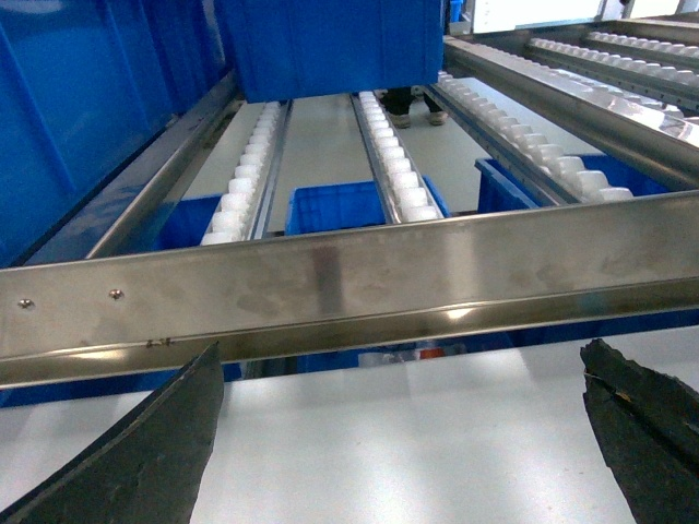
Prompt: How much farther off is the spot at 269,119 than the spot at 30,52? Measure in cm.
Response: approx. 28.4 centimetres

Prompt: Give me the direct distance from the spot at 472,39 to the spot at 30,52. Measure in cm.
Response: approx. 110.2 centimetres

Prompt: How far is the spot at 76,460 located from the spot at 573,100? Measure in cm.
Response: approx. 58.9 centimetres

